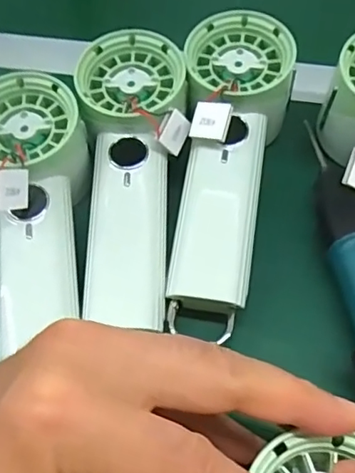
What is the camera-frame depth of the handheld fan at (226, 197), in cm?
31.2
